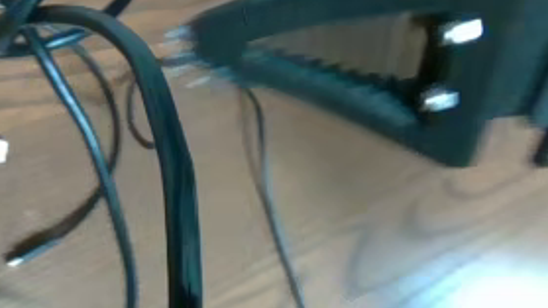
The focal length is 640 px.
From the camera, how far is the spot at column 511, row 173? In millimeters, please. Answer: Maybe 736 millimeters.
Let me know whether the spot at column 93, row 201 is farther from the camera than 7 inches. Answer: yes
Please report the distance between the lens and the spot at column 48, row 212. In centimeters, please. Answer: It's 38 centimeters away.
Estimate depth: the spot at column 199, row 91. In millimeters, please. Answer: 478 millimeters.
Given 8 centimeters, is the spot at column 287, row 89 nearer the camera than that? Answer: no
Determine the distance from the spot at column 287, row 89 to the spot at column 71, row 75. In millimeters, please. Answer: It comes to 280 millimeters.
